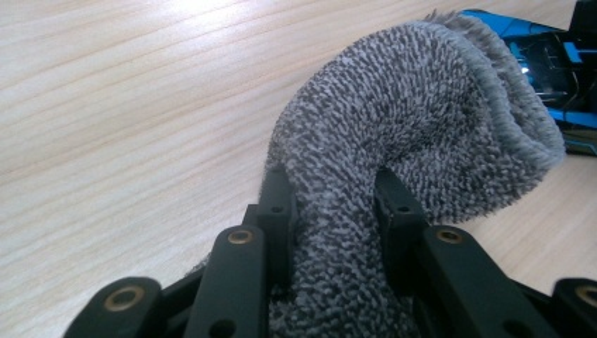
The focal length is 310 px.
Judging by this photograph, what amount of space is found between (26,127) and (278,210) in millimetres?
122

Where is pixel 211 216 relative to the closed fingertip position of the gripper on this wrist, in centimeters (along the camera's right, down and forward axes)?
(-4.3, 1.1, 0.5)

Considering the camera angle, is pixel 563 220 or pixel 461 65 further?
pixel 563 220

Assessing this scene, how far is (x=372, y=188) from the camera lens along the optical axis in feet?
0.244

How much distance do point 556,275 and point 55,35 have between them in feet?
0.811

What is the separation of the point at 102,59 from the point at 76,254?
88mm

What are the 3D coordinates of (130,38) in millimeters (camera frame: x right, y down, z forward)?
(-81, -63, 146)

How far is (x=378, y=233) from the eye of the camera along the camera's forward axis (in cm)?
6.9

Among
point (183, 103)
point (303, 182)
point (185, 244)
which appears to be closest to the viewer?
point (303, 182)

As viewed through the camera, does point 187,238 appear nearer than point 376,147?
No

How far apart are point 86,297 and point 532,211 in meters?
0.184

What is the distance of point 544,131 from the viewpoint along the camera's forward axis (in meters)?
0.078

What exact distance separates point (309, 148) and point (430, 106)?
0.035 m

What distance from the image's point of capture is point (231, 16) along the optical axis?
16.1 centimetres

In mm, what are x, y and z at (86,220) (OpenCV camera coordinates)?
(-78, 19, 111)

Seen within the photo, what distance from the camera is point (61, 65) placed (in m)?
0.135

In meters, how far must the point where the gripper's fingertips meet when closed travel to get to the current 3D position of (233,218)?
0.038

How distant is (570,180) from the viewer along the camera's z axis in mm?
149

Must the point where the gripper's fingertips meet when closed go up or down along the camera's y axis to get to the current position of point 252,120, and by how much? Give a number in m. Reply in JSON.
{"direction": "up", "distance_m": 0.029}

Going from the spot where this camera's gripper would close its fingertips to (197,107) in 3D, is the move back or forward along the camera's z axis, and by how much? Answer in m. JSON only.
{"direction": "forward", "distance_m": 0.023}

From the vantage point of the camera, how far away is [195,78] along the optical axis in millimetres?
143

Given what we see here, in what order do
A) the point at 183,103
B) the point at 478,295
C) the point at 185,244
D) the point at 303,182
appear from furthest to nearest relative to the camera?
the point at 183,103 > the point at 185,244 > the point at 303,182 > the point at 478,295

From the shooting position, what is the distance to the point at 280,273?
6.5 cm

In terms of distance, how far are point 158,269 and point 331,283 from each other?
0.074 m

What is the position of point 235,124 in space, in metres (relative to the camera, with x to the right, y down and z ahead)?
(-0.028, -0.020, 0.136)

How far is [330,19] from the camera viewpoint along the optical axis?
171 millimetres

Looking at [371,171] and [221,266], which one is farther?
[371,171]
